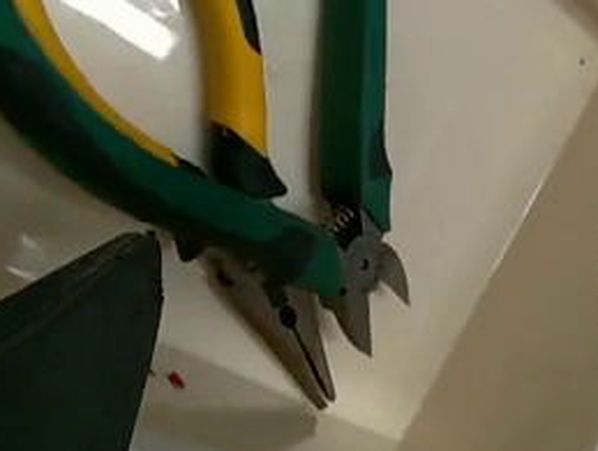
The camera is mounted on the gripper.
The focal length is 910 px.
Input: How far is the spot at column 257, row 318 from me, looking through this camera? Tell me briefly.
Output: It's about 0.257 m away.
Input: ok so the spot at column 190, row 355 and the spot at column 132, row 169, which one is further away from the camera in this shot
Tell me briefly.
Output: The farther one is the spot at column 190, row 355.
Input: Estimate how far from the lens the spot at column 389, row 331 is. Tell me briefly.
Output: About 0.288 m.
